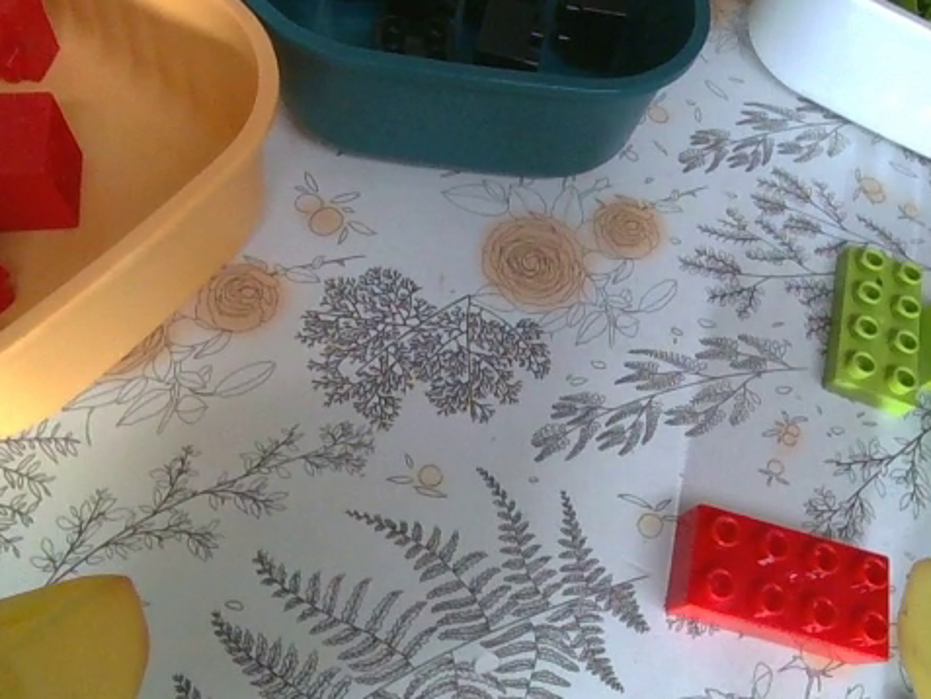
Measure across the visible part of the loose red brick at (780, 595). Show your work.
Actual span ≈ 3.3 cm
Edges: (769, 638), (798, 531)
Span in the image = √((798 − 769)² + (638 − 531)²) = 111 px
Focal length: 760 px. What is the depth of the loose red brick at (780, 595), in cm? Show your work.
Depth = focal length × actual span / span in the image = 760 × 3.3 / 111 = 22.6 cm
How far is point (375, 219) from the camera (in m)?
0.283
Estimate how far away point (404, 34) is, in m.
0.295
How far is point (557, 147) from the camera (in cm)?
27.6
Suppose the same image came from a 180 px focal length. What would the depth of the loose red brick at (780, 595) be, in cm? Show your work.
Depth = focal length × actual span / span in the image = 180 × 3.3 / 111 = 5.4 cm
